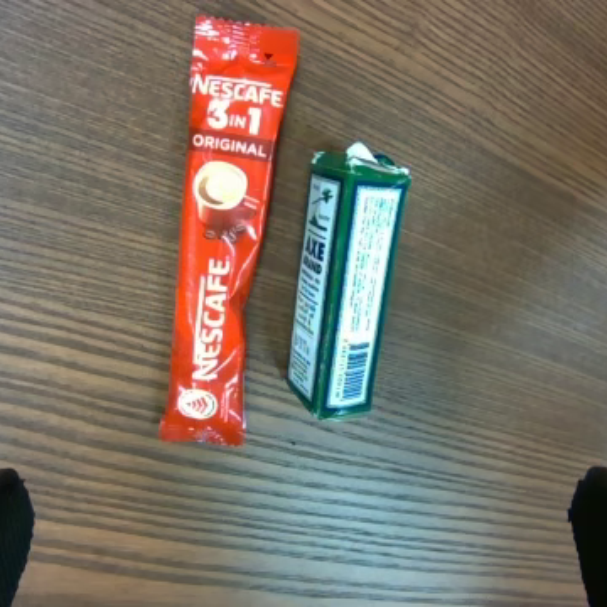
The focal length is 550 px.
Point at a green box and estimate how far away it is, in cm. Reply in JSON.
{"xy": [358, 191], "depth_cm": 18.3}
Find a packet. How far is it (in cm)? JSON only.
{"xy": [241, 53], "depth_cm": 18.1}
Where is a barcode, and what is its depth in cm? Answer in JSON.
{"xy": [361, 348], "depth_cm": 20.6}
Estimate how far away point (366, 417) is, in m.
0.263
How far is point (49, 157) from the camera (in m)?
0.177
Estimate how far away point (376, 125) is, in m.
0.215
